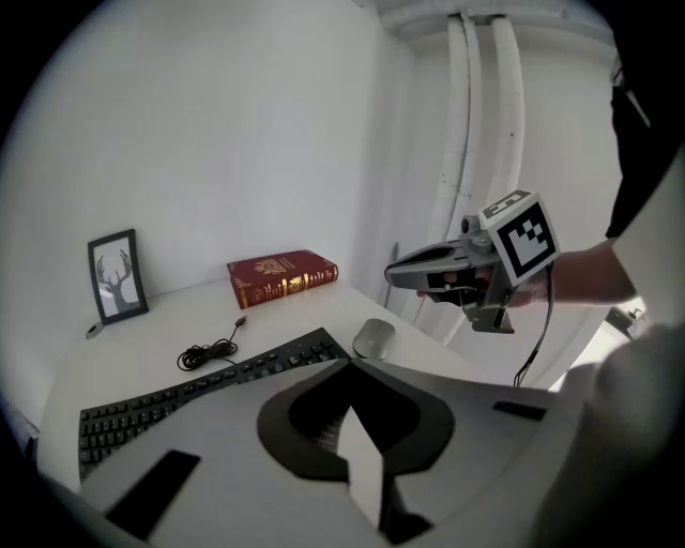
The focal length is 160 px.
Find the distance between pixel [234, 295] and the camera. Reply in plain English. -> I'd say 14.0 inches.
What's the camera's distance to pixel [224, 214]? Reply in plain English. -> 14.1 inches from the camera.
how far away is pixel [297, 331] from pixel [224, 214]
Reply in plain English. -> My estimate is 14.3 inches.
How far from the camera would you say pixel [217, 295] is? Reply in plain English. -> The camera is 13.5 inches from pixel [217, 295].
From the camera, how far is pixel [441, 347]? Reply in plain English. -> Pixel [441, 347] sits about 10.8 inches away.
Pixel [297, 331] is less than 6.3 inches from camera, true? -> no
